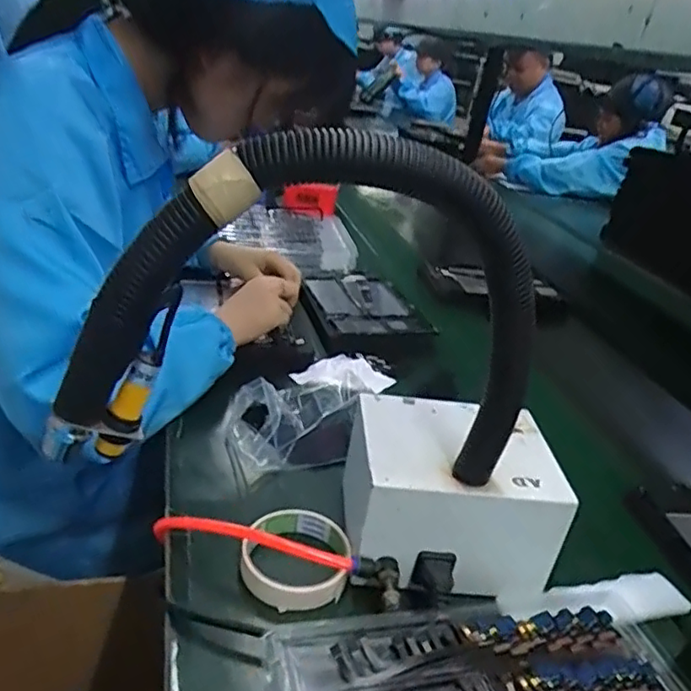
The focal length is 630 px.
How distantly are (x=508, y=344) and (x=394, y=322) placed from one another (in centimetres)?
50.0

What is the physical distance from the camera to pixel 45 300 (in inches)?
22.73

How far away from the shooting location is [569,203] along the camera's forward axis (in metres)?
2.12

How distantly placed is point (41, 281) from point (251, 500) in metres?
0.28

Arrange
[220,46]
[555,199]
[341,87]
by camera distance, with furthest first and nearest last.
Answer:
[555,199] → [341,87] → [220,46]

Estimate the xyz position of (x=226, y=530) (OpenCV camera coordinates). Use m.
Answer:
(-0.091, 0.141, 0.475)

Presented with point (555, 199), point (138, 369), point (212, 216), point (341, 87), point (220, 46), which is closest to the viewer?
point (212, 216)

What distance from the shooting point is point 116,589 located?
67.8 cm

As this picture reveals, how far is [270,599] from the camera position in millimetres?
465

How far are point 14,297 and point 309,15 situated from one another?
39.9 centimetres

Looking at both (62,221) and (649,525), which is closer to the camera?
(62,221)

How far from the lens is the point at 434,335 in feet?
2.91

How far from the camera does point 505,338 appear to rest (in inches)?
16.14

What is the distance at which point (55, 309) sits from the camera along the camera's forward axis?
572 mm

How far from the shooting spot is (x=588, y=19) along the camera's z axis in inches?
24.33

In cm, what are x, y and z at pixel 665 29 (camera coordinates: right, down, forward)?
(26.8, -26.4, 53.3)

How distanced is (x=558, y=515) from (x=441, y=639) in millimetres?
128

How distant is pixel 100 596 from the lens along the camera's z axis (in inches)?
26.51

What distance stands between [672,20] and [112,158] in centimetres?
53.1

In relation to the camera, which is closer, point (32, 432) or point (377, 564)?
point (377, 564)

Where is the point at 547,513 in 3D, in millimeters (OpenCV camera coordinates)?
(149, 124, 462)

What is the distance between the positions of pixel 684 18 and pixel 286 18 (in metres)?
0.36
